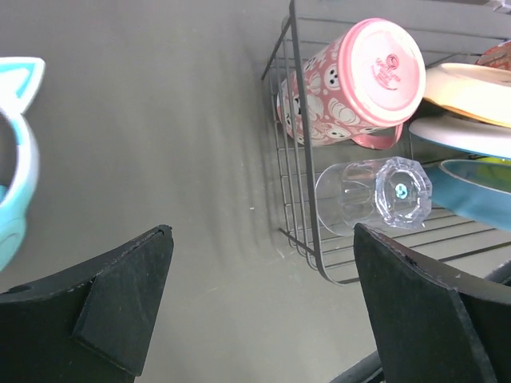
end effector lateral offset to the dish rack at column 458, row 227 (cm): 29.0 to the right
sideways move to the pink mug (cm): 7.8 to the right
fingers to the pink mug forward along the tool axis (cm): 13.6
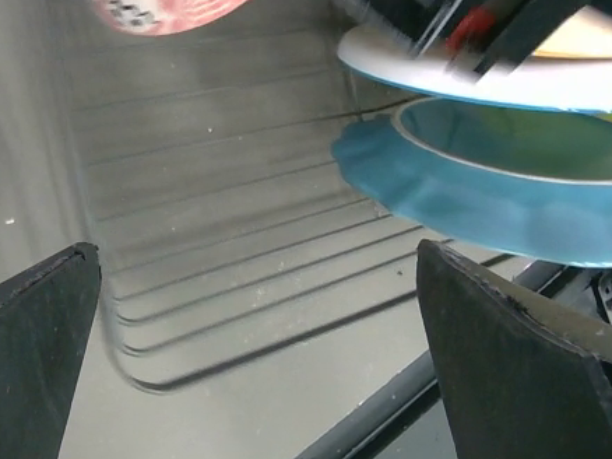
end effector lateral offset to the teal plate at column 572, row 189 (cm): 13.7 to the right
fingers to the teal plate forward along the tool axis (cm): 6.9
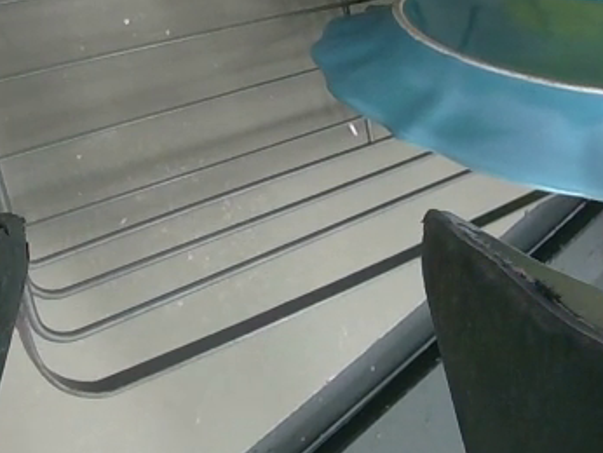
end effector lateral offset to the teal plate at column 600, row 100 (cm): 12.8 to the right
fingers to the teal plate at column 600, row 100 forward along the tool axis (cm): 7.8
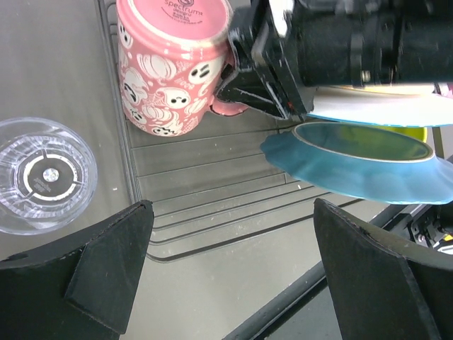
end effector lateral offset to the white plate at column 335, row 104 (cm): 9.5 to the right
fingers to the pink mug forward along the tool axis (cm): 10.0
